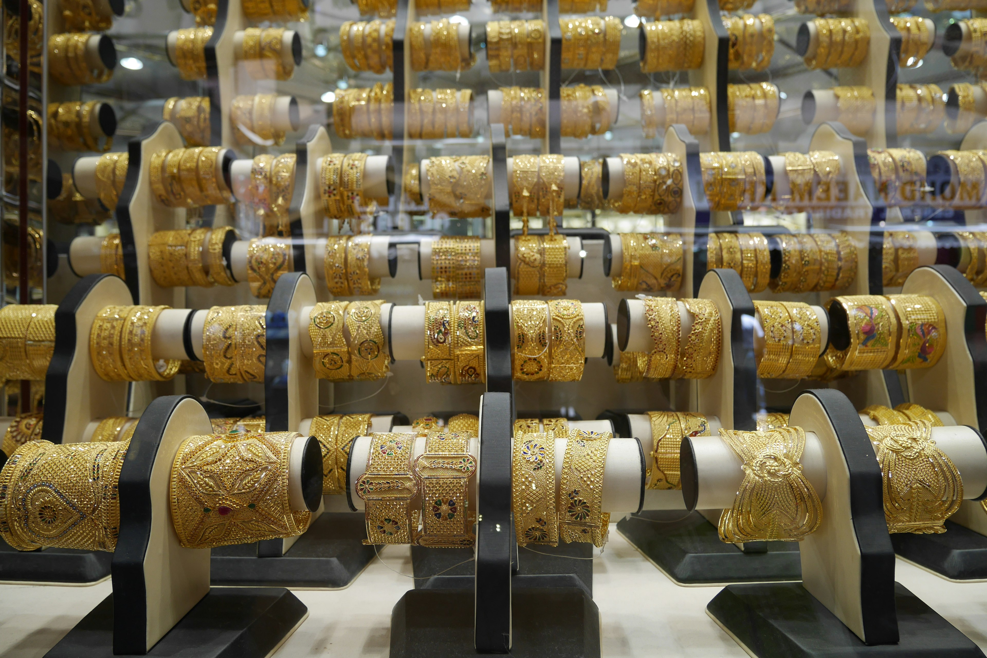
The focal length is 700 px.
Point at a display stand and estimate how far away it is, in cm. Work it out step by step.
Position in the image: (732, 409)
Edge pixels: (703, 584), (723, 270)
Size in pixels = sqrt((723 - 703)**2 + (584 - 270)**2) = 315 px
Real size ~ 21.2 cm
Distance = focal length * real size / size in pixels = 700 * 21.2 / 315 = 47.1 cm
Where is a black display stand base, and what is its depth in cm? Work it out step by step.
Position in the image: (706, 550)
Edge pixels: (617, 528), (801, 575)
Size in pixels = sqrt((801 - 617)**2 + (575 - 528)**2) = 190 px
Real size ~ 12.4 cm
Distance = focal length * real size / size in pixels = 700 * 12.4 / 190 = 45.7 cm
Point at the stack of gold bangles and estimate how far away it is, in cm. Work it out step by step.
Position in the image: (561, 499)
Edge pixels: (558, 435), (558, 545)
Size in pixels = 545 - 435 = 110 px
Real size ~ 5.9 cm
Distance = focal length * real size / size in pixels = 700 * 5.9 / 110 = 37.5 cm
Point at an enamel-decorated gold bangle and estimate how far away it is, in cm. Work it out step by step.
Position in the image: (231, 503)
Edge pixels: (171, 499), (287, 481)
Size in pixels = sqrt((287 - 171)**2 + (499 - 481)**2) = 117 px
Real size ~ 6.3 cm
Distance = focal length * real size / size in pixels = 700 * 6.3 / 117 = 37.7 cm
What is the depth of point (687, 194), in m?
0.558
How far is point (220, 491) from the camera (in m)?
0.372
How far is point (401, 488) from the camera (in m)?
0.378
